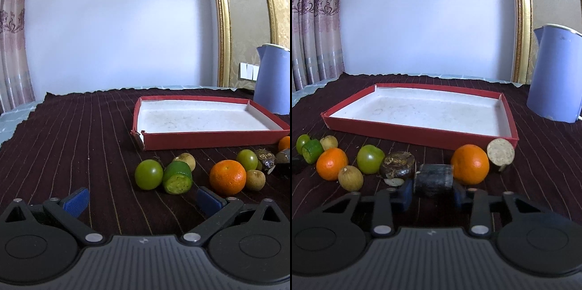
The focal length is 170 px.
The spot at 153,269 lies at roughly 4.3 cm from the camera.
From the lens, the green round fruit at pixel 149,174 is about 17.4 cm away.
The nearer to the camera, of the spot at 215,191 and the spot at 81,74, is the spot at 215,191.
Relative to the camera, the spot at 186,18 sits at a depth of 71.0 cm.
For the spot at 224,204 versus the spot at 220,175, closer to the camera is the spot at 224,204.
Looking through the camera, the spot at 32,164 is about 22.5 cm away.
